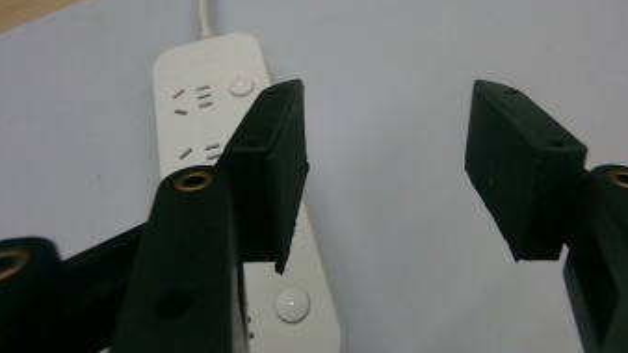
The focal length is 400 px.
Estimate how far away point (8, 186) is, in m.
0.242
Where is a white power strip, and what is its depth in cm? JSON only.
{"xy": [210, 78], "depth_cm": 24.2}
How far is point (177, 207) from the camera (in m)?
0.068
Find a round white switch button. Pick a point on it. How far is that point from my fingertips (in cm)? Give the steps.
Where the fingertips would meet: pixel (396, 137), depth ≈ 11.2 cm
Round white switch button: pixel (292, 303), depth ≈ 17.2 cm
Forward = object depth − fingertip depth = 17.2 − 11.2 = 6.0 cm
Right of the fingertips ≈ -3.9 cm
Down from the fingertips ≈ 7.2 cm
Total distance = √(forward² + right² + down²) = √(6.0² + (-3.9)² + 7.2²) = 10.2 cm
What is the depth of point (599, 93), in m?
0.271
